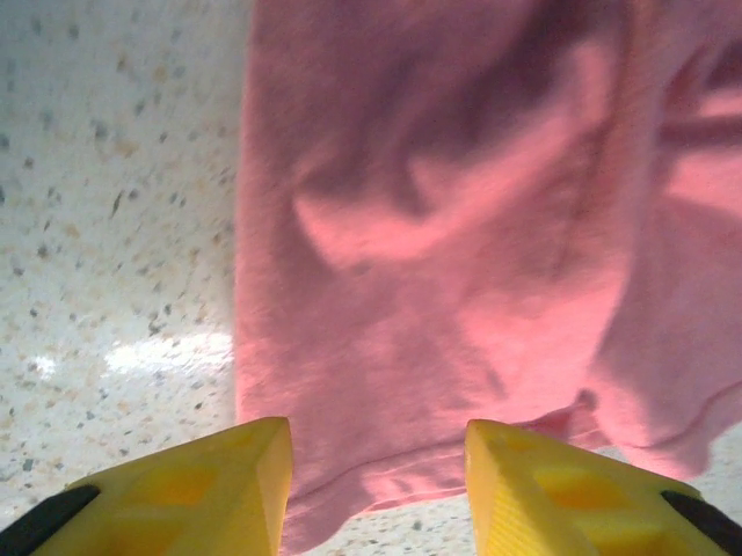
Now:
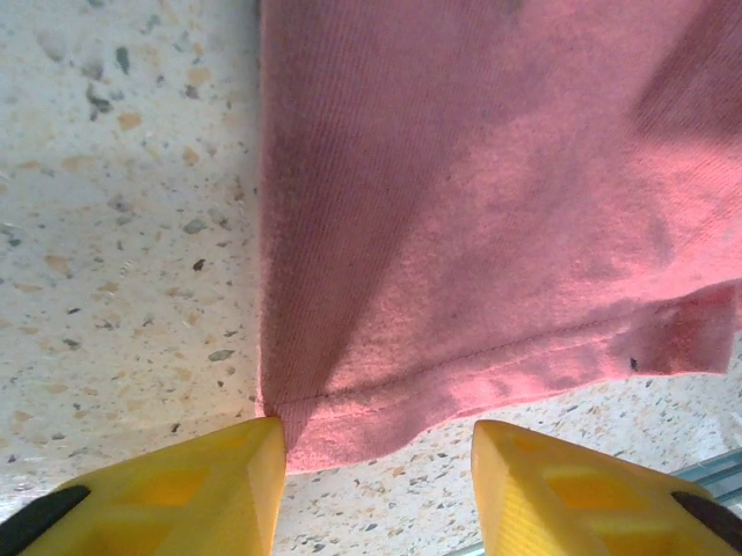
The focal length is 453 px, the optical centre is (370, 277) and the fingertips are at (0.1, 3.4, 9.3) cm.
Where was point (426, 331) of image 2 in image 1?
[340, 447]
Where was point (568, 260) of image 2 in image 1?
[434, 397]
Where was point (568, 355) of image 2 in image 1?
[451, 461]
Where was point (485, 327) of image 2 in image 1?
[381, 442]
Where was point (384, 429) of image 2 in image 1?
[321, 521]
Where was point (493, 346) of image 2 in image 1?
[389, 455]
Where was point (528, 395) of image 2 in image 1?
[426, 492]
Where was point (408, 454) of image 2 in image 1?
[344, 539]
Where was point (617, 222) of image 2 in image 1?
[464, 373]
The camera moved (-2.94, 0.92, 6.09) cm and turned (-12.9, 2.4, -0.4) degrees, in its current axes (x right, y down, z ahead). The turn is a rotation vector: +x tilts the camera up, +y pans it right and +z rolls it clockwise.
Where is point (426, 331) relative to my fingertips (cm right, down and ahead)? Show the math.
In image 1: (340, 447)
Lens distortion: small
With the camera's turn undone = (340, 447) rotated by (12.9, -2.4, 0.4) degrees = (322, 338)
Shift in x = 322 - 426 = -104 px
Pixels from centre = 322 - 370 = -48 px
Depth = (focal length · move right - pixels from centre · move ahead) / shift = (453 · (-2.94) - (-48) · 6.09) / (-104) = (-1331.82 - (-292.32)) / (-104) = -1039.5 / (-104) = 10.0 cm
Right of the camera = (x - centre x) · depth / focal length = (426 - 370) · 10.0 / 453 = 1.2 cm
Down from the camera = (y - centre y) · depth / focal length = (331 - 277) · 10.0 / 453 = 1.2 cm
Offset = (right, down, depth) - fingertips = (1.2, 1.2, 10.0) - (0.1, 3.4, 9.3) = (1.1, -2.2, 0.7) cm
Between the fingers? no
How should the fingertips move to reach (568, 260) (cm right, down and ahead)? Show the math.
In image 1: (434, 397)
Lens distortion: small
With the camera's turn undone = (434, 397) rotated by (12.9, -2.4, 0.4) degrees = (412, 292)
Shift in x = 412 - 568 = -156 px
Pixels from centre = 412 - 370 = 42 px
Depth = (focal length · move right - pixels from centre · move ahead) / shift = (453 · (-2.94) - 42 · 6.09) / (-156) = (-1331.82 - 255.78) / (-156) = -1587.6 / (-156) = 10.2 cm
Right of the camera = (x - centre x) · depth / focal length = (568 - 370) · 10.2 / 453 = 4.5 cm
Down from the camera = (y - centre y) · depth / focal length = (260 - 277) · 10.2 / 453 = -0.4 cm
Offset = (right, down, depth) - fingertips = (4.5, -0.4, 10.2) - (0.1, 3.4, 9.3) = (4.4, -3.8, 0.9) cm
Between the fingers? no
